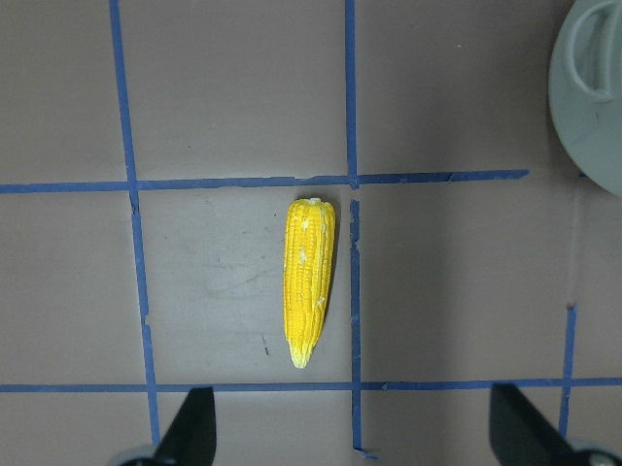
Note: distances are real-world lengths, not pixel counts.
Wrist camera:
### What is the Euclidean distance between point (387, 33) and point (589, 197)?
27.1 centimeters

### I'm checking: point (437, 92) further than 90 centimeters from the camera? Return a boolean.
False

### Need depth of point (387, 33) from the camera.
45.0 centimeters

### Range to point (339, 222)?
48.6 centimeters

### For this image, determine the depth of point (337, 249).
49.1 centimeters

### What's the distance from my viewpoint to point (333, 24)?
45.0 centimeters

### Tell me how far into the scene point (509, 253) sits, measured from the camera.
48.5 centimeters

